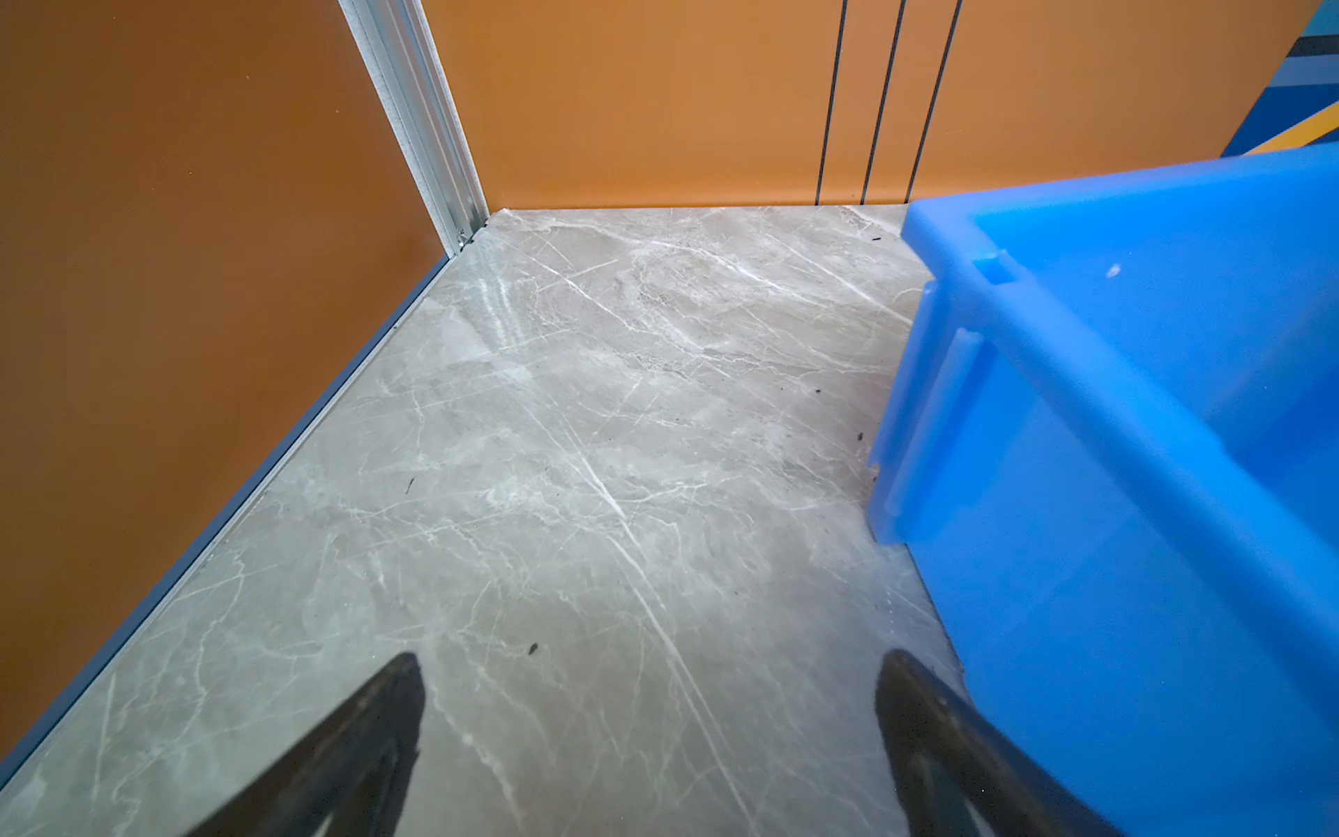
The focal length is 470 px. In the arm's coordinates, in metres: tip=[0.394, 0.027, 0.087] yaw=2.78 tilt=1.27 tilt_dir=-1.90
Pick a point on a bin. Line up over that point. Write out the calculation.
Bin: pixel (1158, 434)
Going straight down, the gripper lands at: (673, 771)
Error right in the image ~ 0.086 m
Error up in the image ~ 0.020 m
Image right, in the arm's axes = (cos(yaw), sin(yaw)) = (cos(2.78), sin(2.78)) = (-0.935, 0.354)
Image up, in the arm's axes = (-sin(yaw), cos(yaw)) = (-0.354, -0.935)
Move = error right * image right + error up * image up = 0.086 * (-0.935, 0.354) + 0.020 * (-0.354, -0.935) = (-0.087, 0.012) m
Target = tip + move = (0.394, 0.027) + (-0.087, 0.012) = (0.307, 0.039) m
Distance to move = sqrt((-0.087)**2 + 0.012**2) = 0.088 m
Lined up already (within 0.02 m)? 0.088 >= 0.02, so no
